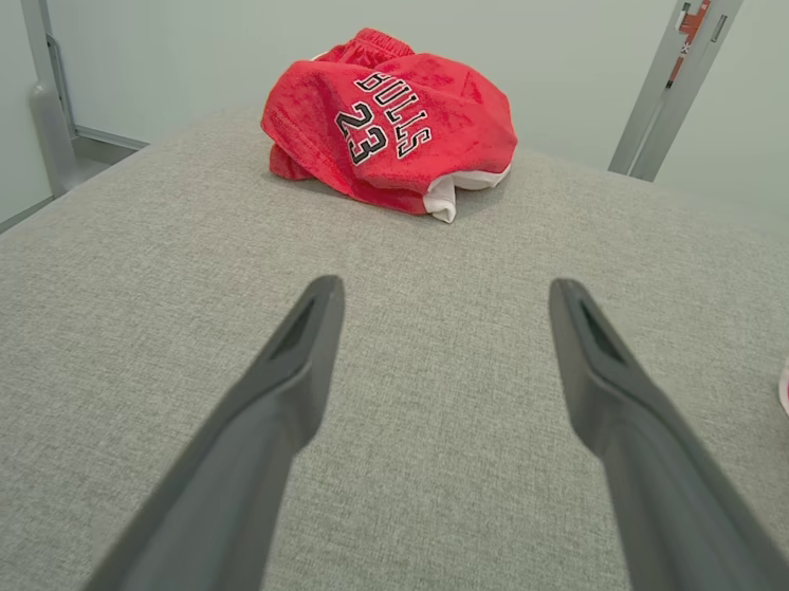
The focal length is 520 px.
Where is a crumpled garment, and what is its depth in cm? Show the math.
Location: (388, 135)
Edge pixels: (274, 86), (511, 162)
Apparent size = sqrt((511 - 274)^2 + (162 - 86)^2) = 249 px
Actual size: about 17.2 cm
Distance from the camera = focal length * actual size / apparent size = 520 * 17.2 / 249 = 35.9 cm
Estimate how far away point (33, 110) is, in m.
0.695
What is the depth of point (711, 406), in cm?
26.8
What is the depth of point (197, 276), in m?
0.284
